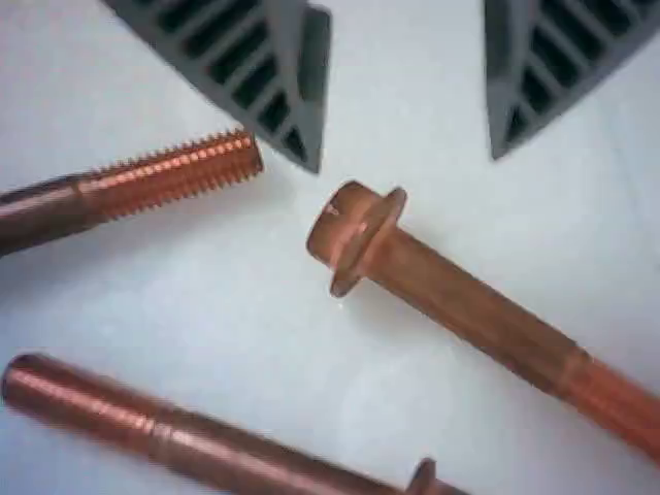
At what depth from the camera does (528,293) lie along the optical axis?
0.618 feet

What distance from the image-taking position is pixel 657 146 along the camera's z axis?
0.168 m

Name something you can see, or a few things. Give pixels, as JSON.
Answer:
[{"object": "bolt", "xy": [454, 299]}]

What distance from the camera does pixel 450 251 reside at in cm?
18.4
